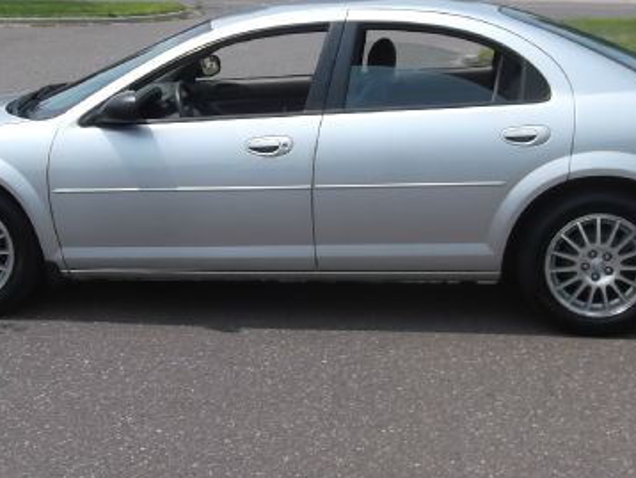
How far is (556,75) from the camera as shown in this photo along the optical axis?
4.68m

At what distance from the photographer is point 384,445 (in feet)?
12.3

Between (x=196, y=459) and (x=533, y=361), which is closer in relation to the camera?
(x=196, y=459)

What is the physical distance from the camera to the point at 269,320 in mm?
5025

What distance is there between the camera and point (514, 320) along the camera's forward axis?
5.01 metres

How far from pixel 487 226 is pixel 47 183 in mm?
2082

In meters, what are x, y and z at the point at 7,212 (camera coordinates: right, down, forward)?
(-1.50, -0.13, 4.89)

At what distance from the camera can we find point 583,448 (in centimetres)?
370

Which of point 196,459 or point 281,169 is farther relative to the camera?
point 281,169

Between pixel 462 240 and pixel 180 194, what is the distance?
1335 mm

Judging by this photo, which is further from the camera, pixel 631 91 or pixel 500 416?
pixel 631 91

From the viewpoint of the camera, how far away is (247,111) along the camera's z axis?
514 cm

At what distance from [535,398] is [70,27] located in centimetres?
2006

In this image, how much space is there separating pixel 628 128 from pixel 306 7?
168 centimetres

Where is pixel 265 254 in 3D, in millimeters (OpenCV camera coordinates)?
(-249, 75, 4821)

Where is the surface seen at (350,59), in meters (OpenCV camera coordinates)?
(0.16, -0.86, 4.82)

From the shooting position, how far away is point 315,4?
5.14 meters

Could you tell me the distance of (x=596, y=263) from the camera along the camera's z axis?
4702mm

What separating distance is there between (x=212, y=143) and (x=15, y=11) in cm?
2166

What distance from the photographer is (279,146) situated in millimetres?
4688

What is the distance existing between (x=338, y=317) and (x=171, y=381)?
3.54 feet
